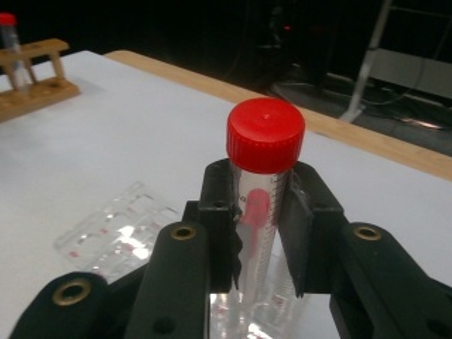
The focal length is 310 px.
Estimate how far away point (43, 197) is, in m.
0.330
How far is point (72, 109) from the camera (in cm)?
47.9
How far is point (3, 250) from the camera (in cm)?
27.5
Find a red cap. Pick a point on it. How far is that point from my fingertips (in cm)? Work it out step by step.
Where the fingertips would meet: at (251, 186), depth ≈ 11.2 cm
Red cap: at (266, 122), depth ≈ 6.8 cm
Forward = object depth - fingertip depth = 6.8 - 11.2 = -4.4 cm
Right of the fingertips ≈ 0.0 cm
Down from the fingertips ≈ -1.7 cm
Total distance = sqrt(forward^2 + right^2 + down^2) = sqrt((-4.4)^2 + 0.0^2 + (-1.7)^2) = 4.7 cm
